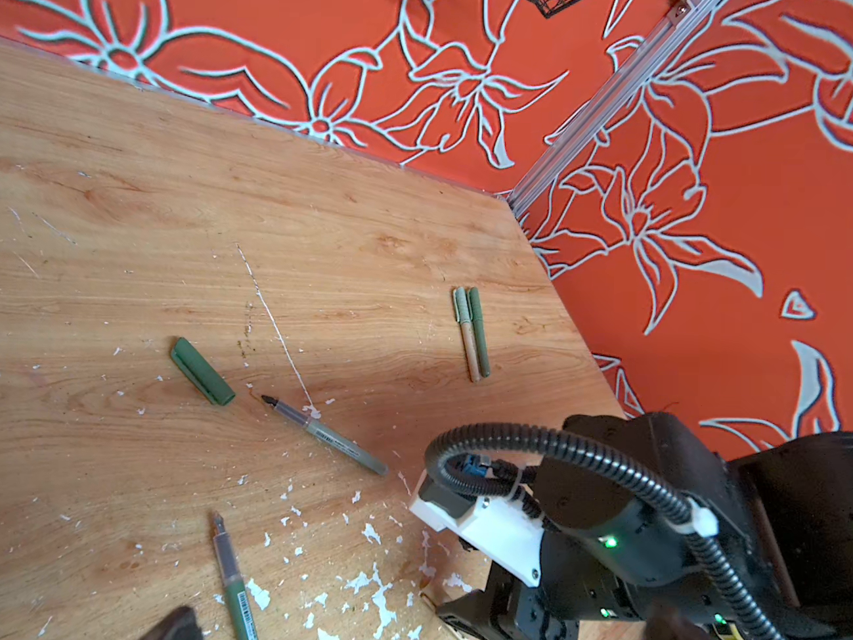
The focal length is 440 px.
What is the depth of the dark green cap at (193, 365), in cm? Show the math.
Real span ≈ 5.9 cm
Edges: (173, 343), (228, 403)
Span in pixels = √((228 − 173)² + (403 − 343)²) = 81 px
Distance from the camera = focal length × real span ÷ span in pixels = 440 × 5.9 ÷ 81 = 32.0 cm
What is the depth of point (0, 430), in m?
0.26
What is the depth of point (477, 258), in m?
0.69
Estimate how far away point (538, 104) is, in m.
0.73
